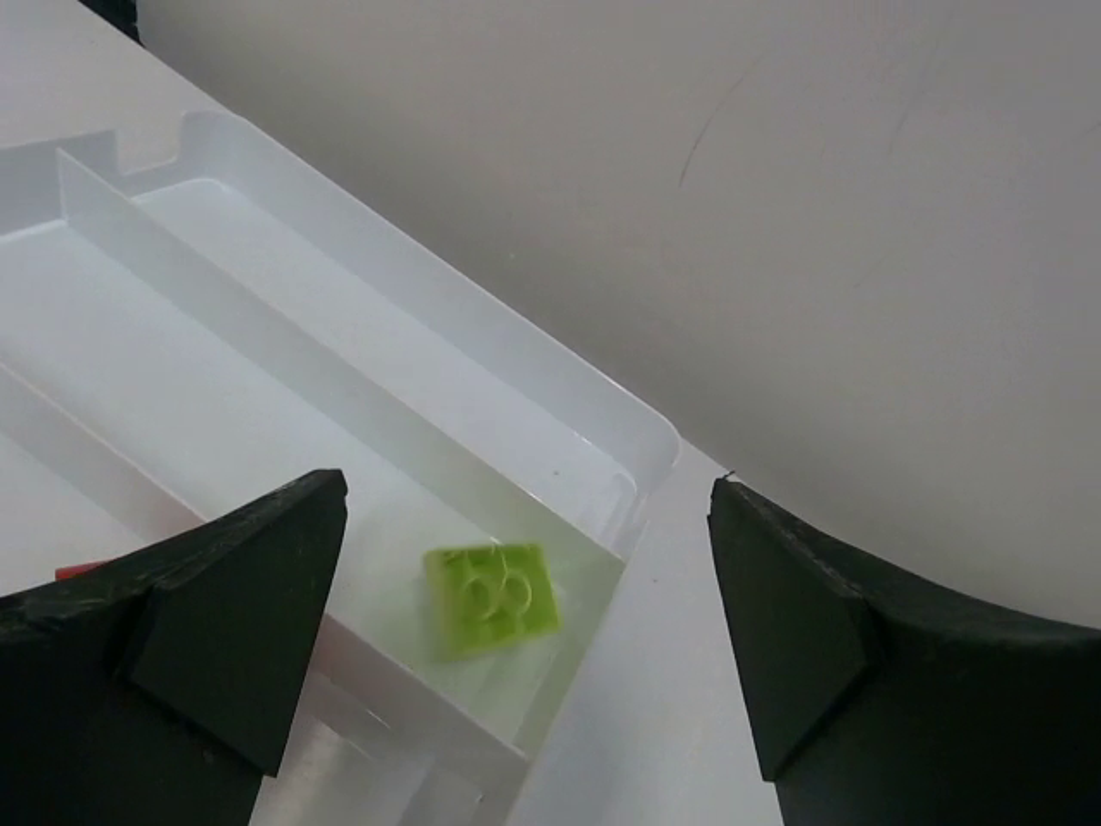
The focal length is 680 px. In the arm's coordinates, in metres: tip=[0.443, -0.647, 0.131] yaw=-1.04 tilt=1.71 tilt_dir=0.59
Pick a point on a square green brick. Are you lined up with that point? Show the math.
Square green brick: pixel (494, 601)
Going straight down, the gripper lands at: (400, 682)
Offset right in the picture ≈ 0.021 m
Offset up in the picture ≈ 0.021 m
Picture right, in the arm's axes = (cos(yaw), sin(yaw)) = (cos(-1.04), sin(-1.04)) = (0.506, -0.862)
Picture up, in the arm's axes = (-sin(yaw), cos(yaw)) = (0.862, 0.506)
Move = offset right × picture right + offset up × picture up = 0.021 × (0.506, -0.862) + 0.021 × (0.862, 0.506) = (0.029, -0.007) m
New position = tip + move = (0.443, -0.647) + (0.029, -0.007) = (0.472, -0.654) m
Length of the move = √(0.029² + (-0.007)²) = 0.030 m
Lined up (within 0.02 m)? 0.030 ≥ 0.02, so no
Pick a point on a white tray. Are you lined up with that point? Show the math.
White tray: pixel (224, 331)
Going straight down, the gripper lands at: (400, 682)
Offset right in the picture ≈ -0.095 m
Offset up in the picture ≈ 0.116 m
Picture right, in the arm's axes = (cos(yaw), sin(yaw)) = (cos(-1.04), sin(-1.04)) = (0.506, -0.862)
Picture up, in the arm's axes = (-sin(yaw), cos(yaw)) = (0.862, 0.506)
Move = offset right × picture right + offset up × picture up = -0.095 × (0.506, -0.862) + 0.116 × (0.862, 0.506) = (0.052, 0.141) m
New position = tip + move = (0.443, -0.647) + (0.052, 0.141) = (0.495, -0.506) m
Length of the move = √(0.052² + 0.141²) = 0.150 m
Lined up (within 0.02 m)? 0.150 ≥ 0.02, so no
